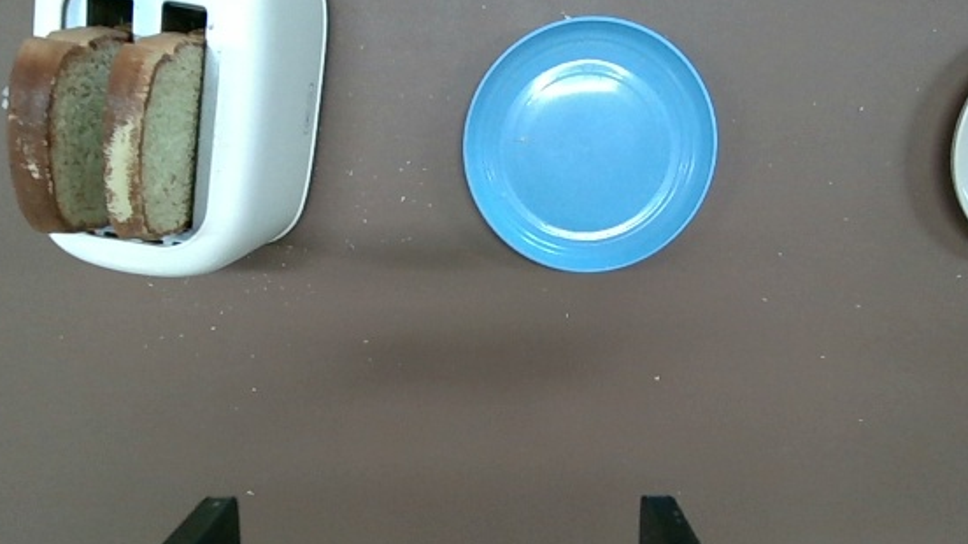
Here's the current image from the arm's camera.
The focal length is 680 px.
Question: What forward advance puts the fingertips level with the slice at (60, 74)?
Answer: 17 cm ahead.

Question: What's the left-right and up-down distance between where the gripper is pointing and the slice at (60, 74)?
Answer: Shift 19 cm to the left and 13 cm up.

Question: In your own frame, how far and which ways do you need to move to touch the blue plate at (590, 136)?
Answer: 9 cm to the right, 12 cm up and 39 cm forward to reach the blue plate at (590, 136).

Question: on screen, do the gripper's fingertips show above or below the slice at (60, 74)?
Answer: In the image, the gripper's fingertips are below the slice at (60, 74).

